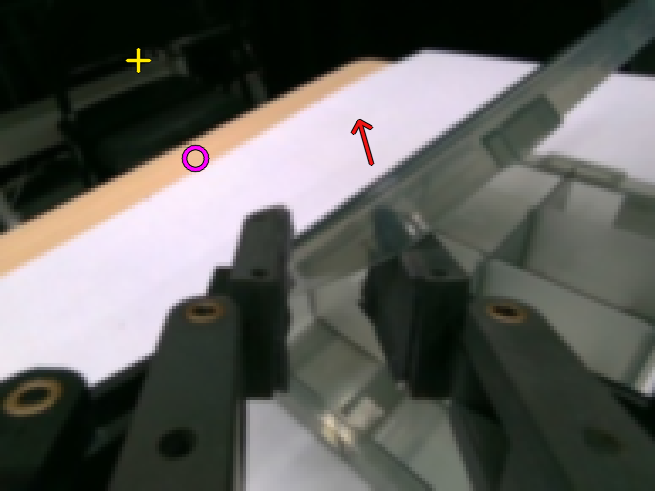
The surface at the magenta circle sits 0.441 m from the camera.
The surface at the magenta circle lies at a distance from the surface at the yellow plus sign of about 1.322 m.
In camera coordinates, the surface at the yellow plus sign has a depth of 1.512 m.
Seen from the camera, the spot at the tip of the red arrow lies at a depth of 0.411 m.
